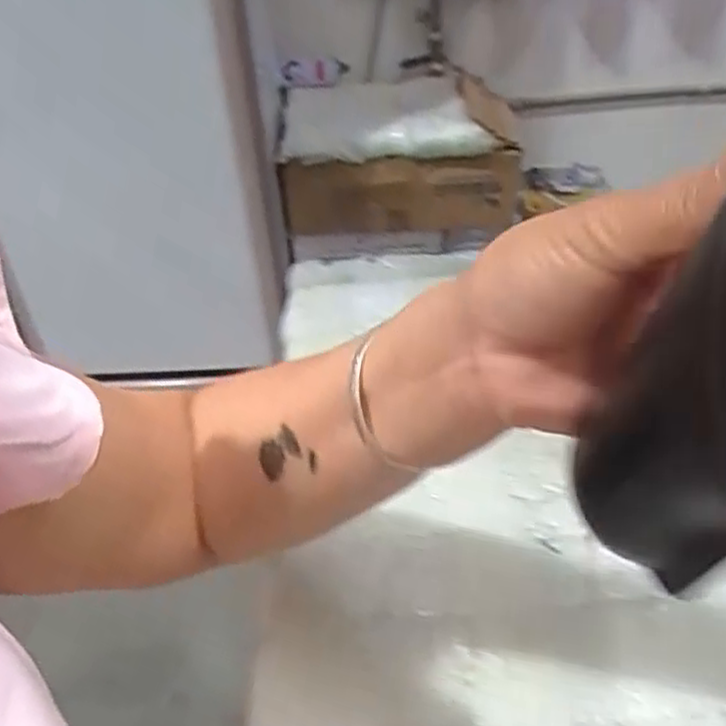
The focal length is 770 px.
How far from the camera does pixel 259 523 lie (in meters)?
0.334

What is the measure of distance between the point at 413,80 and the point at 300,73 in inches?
9.66

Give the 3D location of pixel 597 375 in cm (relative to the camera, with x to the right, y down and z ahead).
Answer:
(6.7, 0.4, 22.2)

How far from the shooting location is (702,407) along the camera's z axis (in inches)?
8.64

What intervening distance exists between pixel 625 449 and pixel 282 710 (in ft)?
0.732

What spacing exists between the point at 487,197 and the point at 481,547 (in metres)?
1.321

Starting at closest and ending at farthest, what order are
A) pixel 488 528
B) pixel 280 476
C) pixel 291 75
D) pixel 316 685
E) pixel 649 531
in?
1. pixel 649 531
2. pixel 280 476
3. pixel 316 685
4. pixel 488 528
5. pixel 291 75

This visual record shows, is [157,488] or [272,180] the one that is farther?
[272,180]

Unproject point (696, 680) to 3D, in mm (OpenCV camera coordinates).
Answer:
(155, 148, 359)

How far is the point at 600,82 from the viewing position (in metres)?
1.838

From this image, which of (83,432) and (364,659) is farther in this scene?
(364,659)

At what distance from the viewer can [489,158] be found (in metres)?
1.604

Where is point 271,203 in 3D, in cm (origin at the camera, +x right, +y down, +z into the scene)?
(-18.7, -32.6, 158.0)

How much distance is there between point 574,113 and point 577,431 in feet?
6.364

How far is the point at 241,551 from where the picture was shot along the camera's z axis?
0.352 metres

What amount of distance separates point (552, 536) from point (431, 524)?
0.223ft

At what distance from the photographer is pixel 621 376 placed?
218 mm

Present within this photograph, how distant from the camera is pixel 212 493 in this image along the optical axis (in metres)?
0.339

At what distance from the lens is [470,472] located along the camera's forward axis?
1.529 feet

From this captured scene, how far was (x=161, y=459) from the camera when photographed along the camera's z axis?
1.119 ft

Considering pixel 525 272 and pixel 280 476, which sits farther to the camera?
pixel 280 476

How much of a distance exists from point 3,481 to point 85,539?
0.116m

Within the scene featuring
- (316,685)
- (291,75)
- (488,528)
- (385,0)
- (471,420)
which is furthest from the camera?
(291,75)
